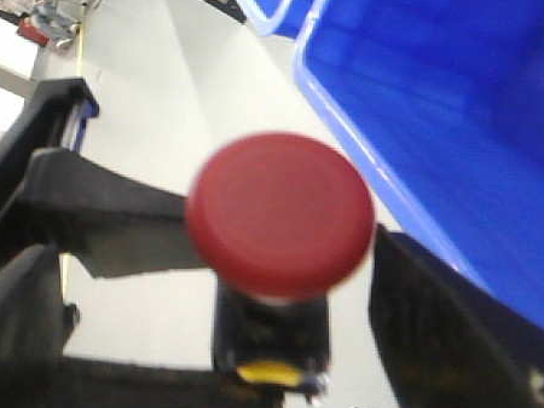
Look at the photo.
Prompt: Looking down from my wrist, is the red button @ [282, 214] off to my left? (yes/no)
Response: No.

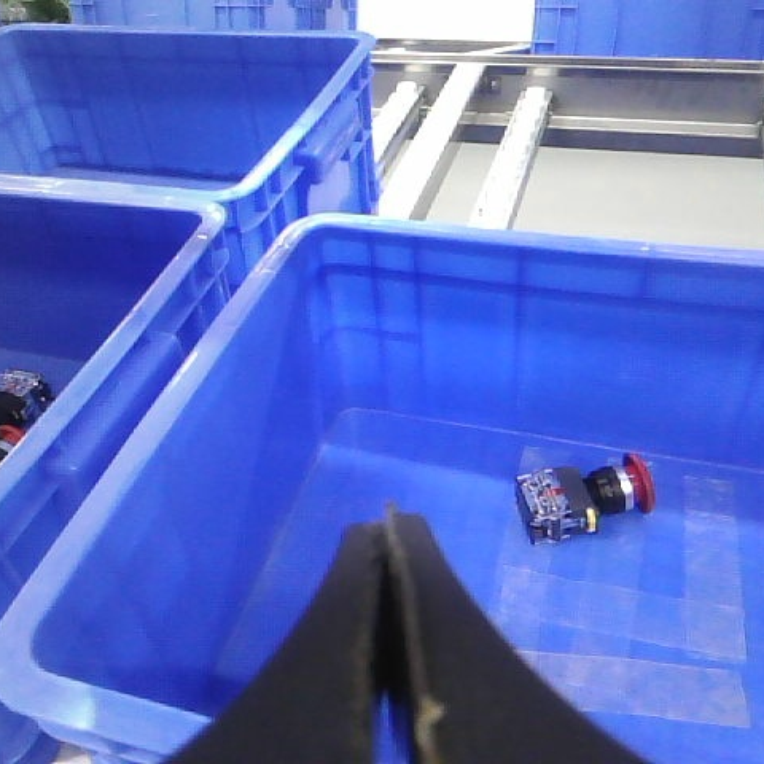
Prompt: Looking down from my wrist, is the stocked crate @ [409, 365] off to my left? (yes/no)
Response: No.

